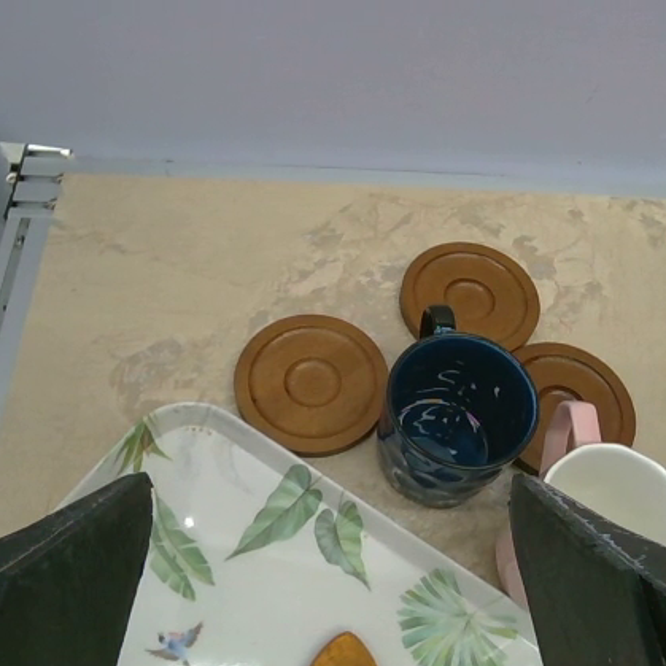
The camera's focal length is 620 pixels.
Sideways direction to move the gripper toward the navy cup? right
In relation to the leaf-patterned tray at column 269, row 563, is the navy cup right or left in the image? right
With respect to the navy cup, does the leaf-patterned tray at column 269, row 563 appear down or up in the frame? down
